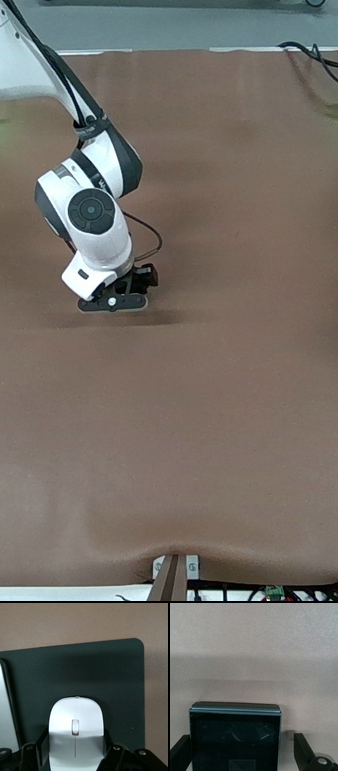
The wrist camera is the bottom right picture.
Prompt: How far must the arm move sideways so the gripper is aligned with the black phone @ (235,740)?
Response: It comes to 5 mm left.

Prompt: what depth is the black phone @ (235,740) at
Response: Estimated at 134 mm.

